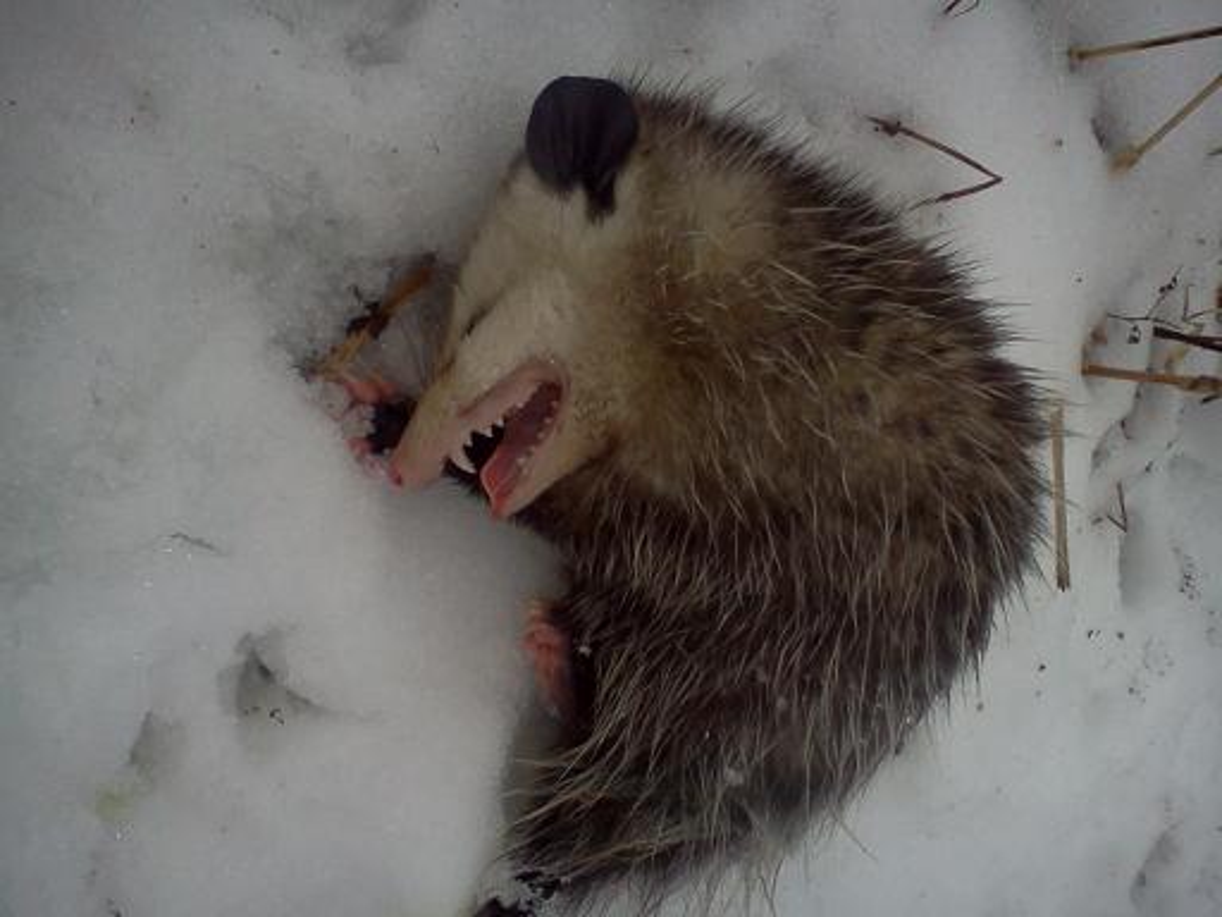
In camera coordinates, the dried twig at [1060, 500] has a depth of 26.6 in.
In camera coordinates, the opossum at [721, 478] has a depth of 23.0 in.
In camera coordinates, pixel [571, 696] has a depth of 25.0 in.
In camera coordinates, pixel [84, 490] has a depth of 23.1 in.
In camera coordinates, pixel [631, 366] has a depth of 22.5 in.
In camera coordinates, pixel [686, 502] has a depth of 23.4 in.
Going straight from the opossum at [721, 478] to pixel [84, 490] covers 9.0 in.
